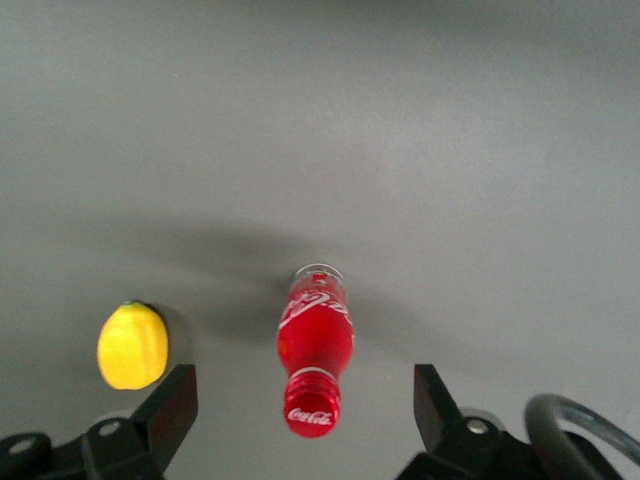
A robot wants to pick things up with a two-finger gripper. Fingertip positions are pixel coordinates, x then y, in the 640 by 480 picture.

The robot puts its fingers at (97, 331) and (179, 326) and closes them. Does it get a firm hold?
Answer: Yes

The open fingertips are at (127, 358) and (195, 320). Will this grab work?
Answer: No

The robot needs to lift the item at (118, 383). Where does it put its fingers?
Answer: [[95, 339], [185, 338]]

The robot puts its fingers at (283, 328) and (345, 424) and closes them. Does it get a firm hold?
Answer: Yes

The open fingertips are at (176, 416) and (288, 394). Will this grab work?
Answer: No

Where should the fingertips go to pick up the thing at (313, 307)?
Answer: [[267, 366], [359, 369]]

